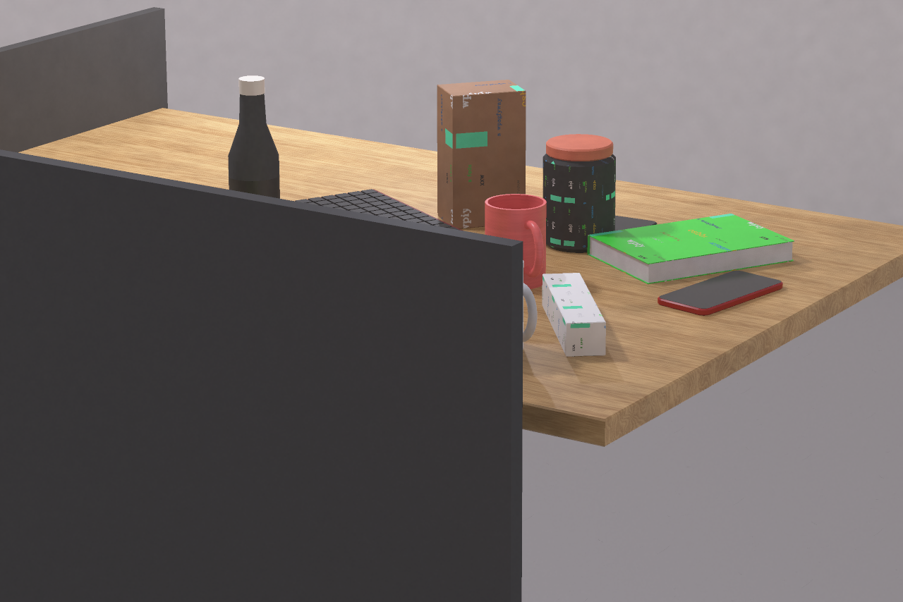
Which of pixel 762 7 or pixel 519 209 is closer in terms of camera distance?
pixel 519 209

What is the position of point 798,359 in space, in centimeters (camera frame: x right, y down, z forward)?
(70.6, 12.0, 583.1)

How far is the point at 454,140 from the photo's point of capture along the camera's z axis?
3.53 meters

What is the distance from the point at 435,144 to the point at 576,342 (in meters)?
3.54

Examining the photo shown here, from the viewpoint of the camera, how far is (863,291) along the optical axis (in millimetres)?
3370

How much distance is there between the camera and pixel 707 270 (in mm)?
3373

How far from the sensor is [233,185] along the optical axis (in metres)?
3.35

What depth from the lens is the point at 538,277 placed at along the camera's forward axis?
3324mm

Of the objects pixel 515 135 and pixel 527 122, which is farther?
pixel 527 122

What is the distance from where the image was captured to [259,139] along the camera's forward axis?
333.9cm

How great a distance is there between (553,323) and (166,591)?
0.52 metres

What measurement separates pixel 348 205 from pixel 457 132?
0.18 metres

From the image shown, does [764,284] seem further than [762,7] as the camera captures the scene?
No

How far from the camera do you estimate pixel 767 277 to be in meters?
3.33

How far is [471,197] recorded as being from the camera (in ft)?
11.68

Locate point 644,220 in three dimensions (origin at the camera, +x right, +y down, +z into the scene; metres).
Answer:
(0.240, -0.100, 3.569)

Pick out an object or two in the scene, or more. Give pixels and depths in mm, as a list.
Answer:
- box (478, 147): 3544 mm
- phone (719, 292): 3276 mm

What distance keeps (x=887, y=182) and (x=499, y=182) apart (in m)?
3.25
